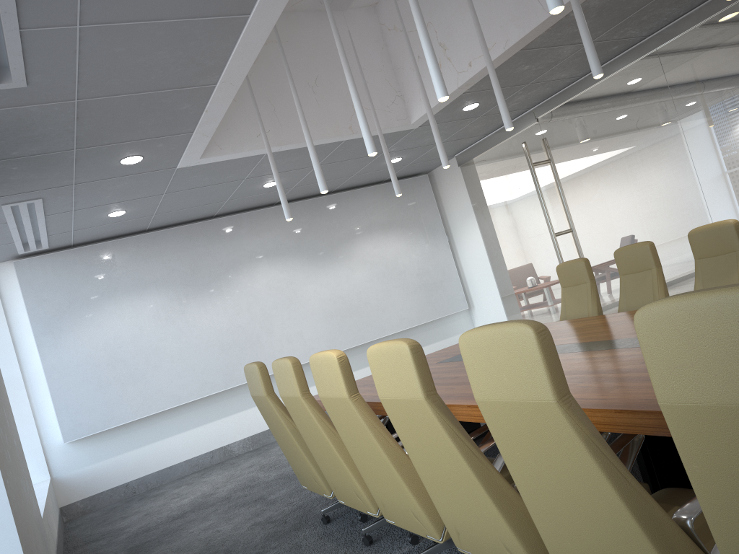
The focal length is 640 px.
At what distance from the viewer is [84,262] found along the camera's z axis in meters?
8.70

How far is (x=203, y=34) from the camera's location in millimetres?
4020

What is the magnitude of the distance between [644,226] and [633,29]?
7.71 ft

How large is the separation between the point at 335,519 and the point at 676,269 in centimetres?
498

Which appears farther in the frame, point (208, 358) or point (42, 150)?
point (208, 358)

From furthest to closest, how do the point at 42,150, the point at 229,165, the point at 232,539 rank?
1. the point at 229,165
2. the point at 232,539
3. the point at 42,150

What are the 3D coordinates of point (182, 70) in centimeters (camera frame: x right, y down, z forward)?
(-129, -143, 443)

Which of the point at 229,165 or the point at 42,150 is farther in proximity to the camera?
the point at 229,165

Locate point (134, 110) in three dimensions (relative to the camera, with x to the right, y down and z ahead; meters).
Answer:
(-1.78, -1.27, 4.85)

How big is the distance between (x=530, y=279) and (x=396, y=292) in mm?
2204

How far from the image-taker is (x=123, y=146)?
18.2 feet

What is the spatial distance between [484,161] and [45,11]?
762cm

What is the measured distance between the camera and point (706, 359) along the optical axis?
145 cm

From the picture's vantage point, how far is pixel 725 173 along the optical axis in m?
6.73

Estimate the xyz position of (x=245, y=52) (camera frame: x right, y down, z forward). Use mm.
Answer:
(-853, -1550, 4412)

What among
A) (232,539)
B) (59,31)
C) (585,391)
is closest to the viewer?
(585,391)

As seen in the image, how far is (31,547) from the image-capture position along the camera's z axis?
4.31 metres

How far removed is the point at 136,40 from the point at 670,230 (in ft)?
20.2

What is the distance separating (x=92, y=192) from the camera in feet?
21.7

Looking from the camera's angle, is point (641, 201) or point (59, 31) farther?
point (641, 201)

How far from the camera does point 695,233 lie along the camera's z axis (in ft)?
17.2

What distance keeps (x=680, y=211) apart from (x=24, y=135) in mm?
6614

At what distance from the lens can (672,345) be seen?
1.52m
